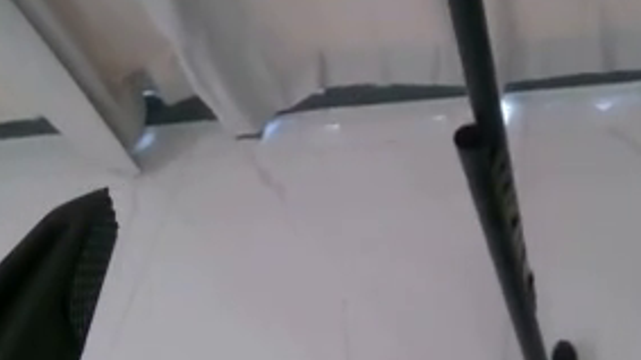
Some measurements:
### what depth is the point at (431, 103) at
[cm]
162 cm

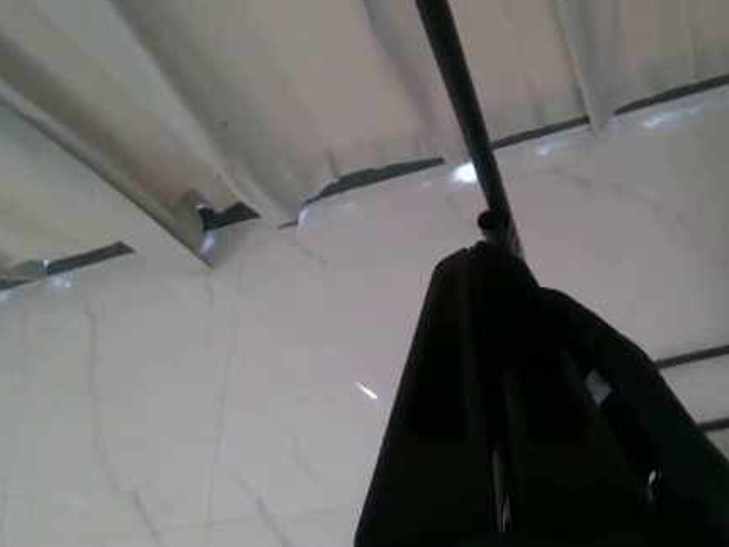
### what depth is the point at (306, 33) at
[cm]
128 cm

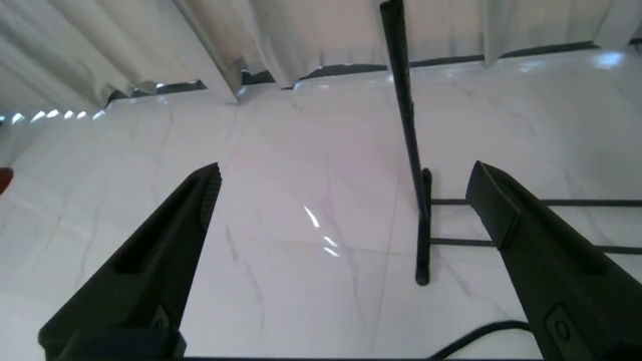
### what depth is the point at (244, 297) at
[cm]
112 cm

